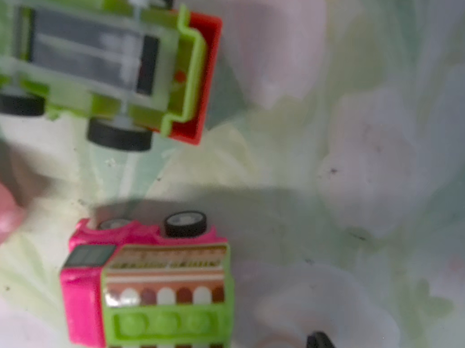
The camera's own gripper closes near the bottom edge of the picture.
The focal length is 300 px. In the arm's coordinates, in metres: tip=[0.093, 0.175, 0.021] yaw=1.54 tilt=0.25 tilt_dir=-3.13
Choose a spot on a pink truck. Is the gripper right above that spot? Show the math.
Pink truck: at (148, 295)
Spot straight below the gripper: (248, 318)
Offset right in the image ≈ -0.024 m
Offset up in the image ≈ 0.028 m
Image right, in the arm's axes = (cos(yaw), sin(yaw)) = (cos(1.54), sin(1.54)) = (0.031, 1.000)
Image up, in the arm's axes = (-sin(yaw), cos(yaw)) = (-1.000, 0.031)
Move = offset right · image right + offset up · image up = -0.024 · (0.031, 1.000) + 0.028 · (-1.000, 0.031) = (-0.029, -0.023) m
New position = tip + move = (0.093, 0.175) + (-0.029, -0.023) = (0.064, 0.152) m
Length of the move = √((-0.029)² + (-0.023)²) = 0.037 m
Lined up (within 0.02 m)? 0.037 ≥ 0.02, so no
